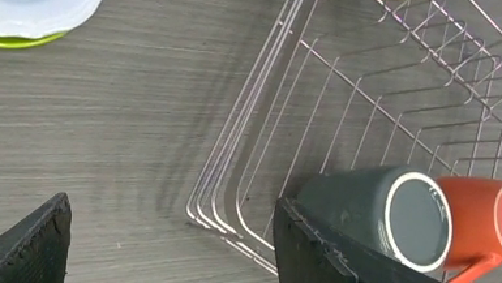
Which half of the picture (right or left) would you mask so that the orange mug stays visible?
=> left
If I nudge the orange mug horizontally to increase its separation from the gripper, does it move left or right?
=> right
